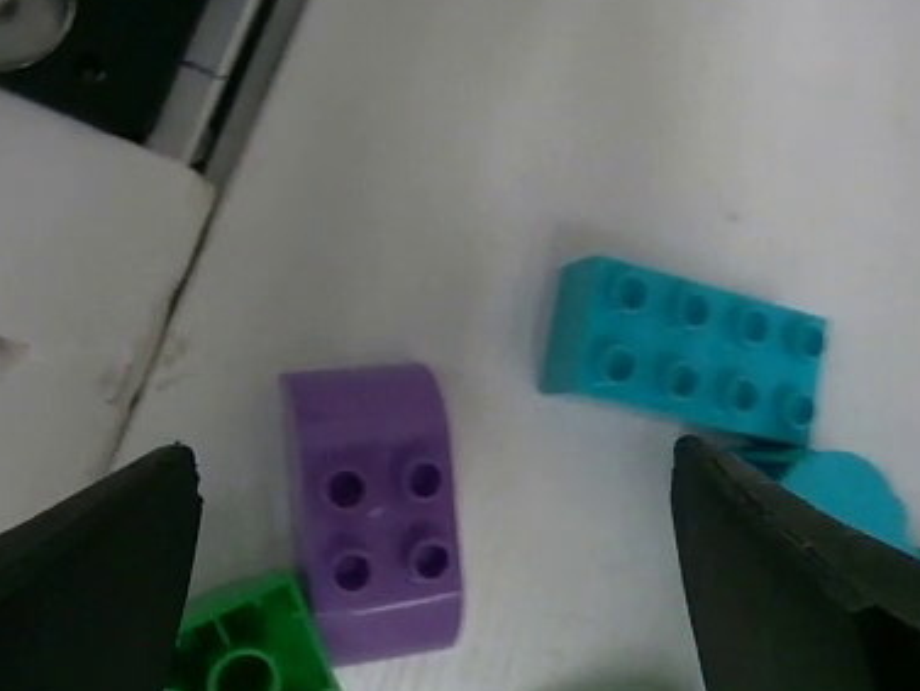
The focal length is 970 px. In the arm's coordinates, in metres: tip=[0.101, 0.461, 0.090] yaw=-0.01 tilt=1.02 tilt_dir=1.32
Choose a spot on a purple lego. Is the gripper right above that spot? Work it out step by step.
Purple lego: at (369, 426)
Going straight down, the gripper lands at: (359, 461)
Error right in the picture ~ 0.003 m
Error up in the picture ~ 0.007 m
Picture right, in the arm's axes = (cos(yaw), sin(yaw)) = (cos(-0.01), sin(-0.01)) = (1.000, -0.010)
Picture up, in the arm's axes = (-sin(yaw), cos(yaw)) = (0.010, 1.000)
Move = error right * picture right + error up * picture up = 0.003 * (1.000, -0.010) + 0.007 * (0.010, 1.000) = (0.003, 0.007) m
Goal = tip + move = (0.101, 0.461) + (0.003, 0.007) = (0.104, 0.468) m
Length of the move = sqrt(0.003**2 + 0.007**2) = 0.008 m
Lined up (within 0.02 m)? 0.008 < 0.02, so yes
